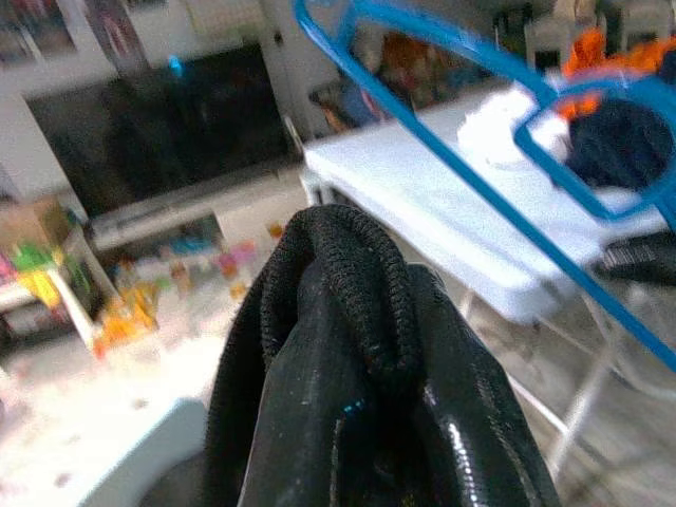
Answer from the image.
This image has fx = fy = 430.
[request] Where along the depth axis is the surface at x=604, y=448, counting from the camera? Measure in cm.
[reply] 95.6 cm, roughly.
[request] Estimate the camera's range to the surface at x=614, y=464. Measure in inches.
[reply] About 36.3 in.
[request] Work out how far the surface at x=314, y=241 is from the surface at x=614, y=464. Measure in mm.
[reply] Close to 1119 mm.
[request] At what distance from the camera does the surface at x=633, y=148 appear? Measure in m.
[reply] Around 0.517 m.
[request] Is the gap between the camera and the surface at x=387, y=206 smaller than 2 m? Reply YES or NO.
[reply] YES.
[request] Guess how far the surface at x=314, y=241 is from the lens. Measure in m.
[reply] Looks like 0.087 m.
